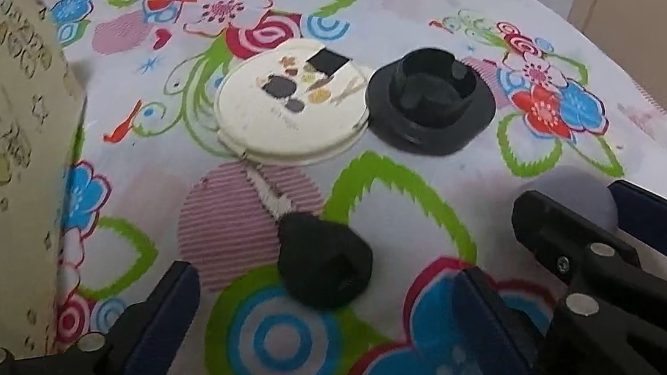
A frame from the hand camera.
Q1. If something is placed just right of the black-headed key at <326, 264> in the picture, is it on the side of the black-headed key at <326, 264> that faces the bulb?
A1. yes

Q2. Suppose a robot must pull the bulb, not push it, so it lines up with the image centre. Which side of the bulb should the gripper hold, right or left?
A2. left

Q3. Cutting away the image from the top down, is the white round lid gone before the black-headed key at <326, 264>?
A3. yes

